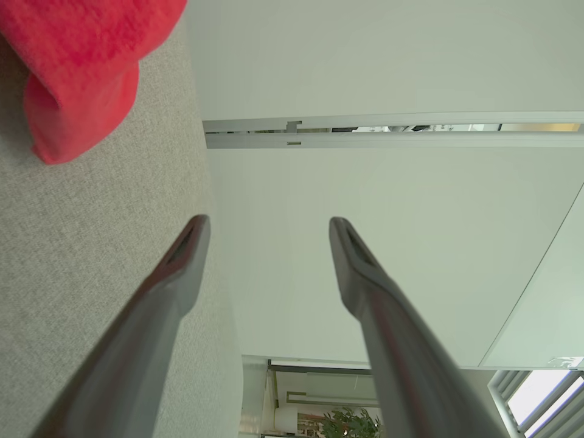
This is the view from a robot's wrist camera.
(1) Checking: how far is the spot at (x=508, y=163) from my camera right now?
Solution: 767 mm, roughly.
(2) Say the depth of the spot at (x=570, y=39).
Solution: Approximately 606 mm.
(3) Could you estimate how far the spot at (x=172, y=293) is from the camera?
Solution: It's about 72 mm away.
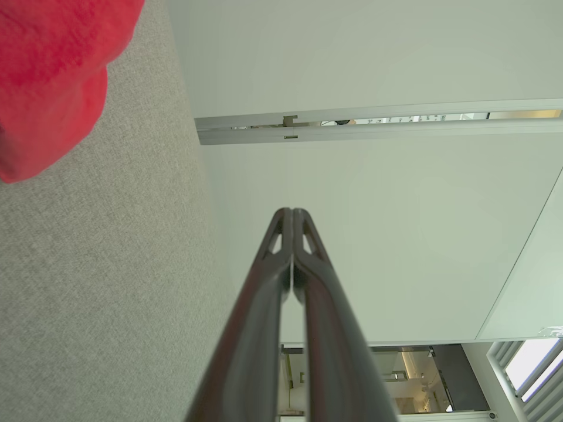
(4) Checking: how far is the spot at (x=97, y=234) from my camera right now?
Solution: 200 mm, roughly.
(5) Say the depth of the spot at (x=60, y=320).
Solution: Approximately 171 mm.
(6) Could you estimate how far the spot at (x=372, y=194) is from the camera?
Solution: It's about 829 mm away.
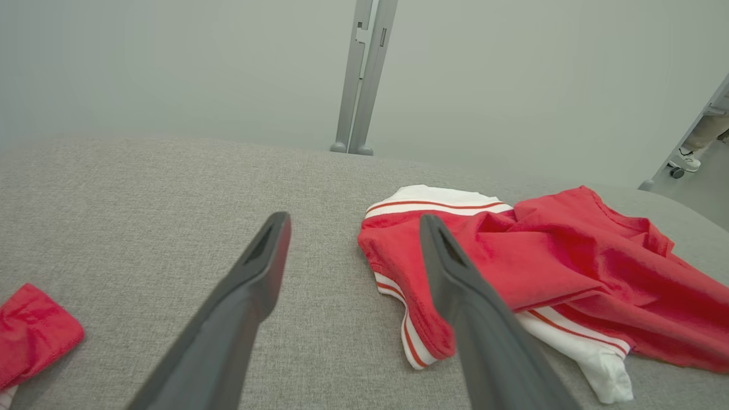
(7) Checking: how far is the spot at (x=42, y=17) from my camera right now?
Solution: 539 mm, roughly.
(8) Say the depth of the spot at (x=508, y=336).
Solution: Approximately 64 mm.
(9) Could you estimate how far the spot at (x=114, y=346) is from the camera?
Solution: It's about 179 mm away.
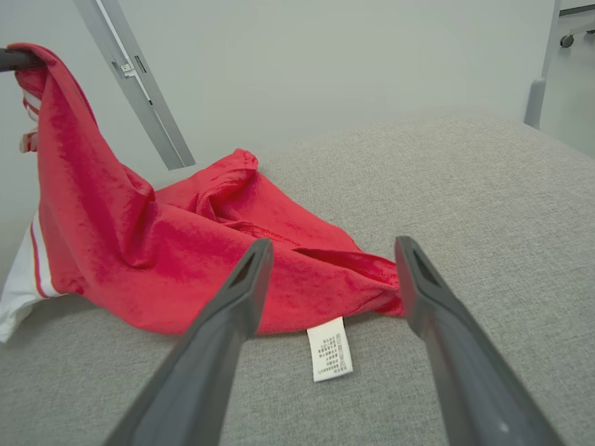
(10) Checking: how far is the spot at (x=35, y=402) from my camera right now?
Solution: 211 mm, roughly.
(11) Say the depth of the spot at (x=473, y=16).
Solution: Approximately 677 mm.
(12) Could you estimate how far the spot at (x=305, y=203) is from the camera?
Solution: It's about 313 mm away.
